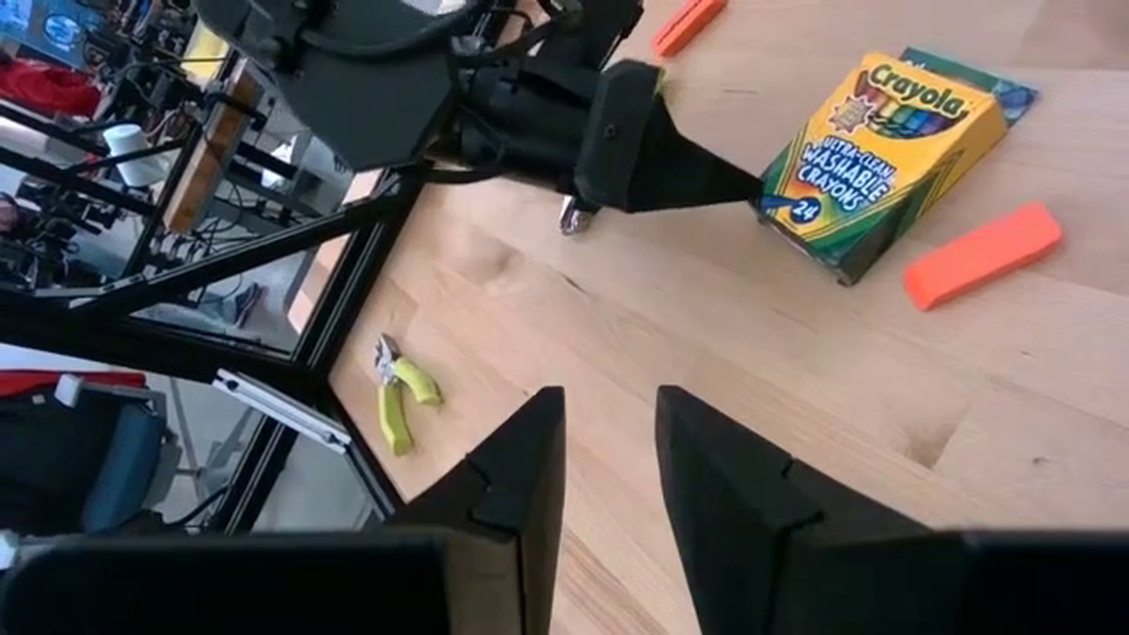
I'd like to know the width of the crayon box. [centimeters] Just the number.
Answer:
7.6
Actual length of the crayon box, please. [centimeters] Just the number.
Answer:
11.8
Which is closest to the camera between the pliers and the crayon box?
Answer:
crayon box
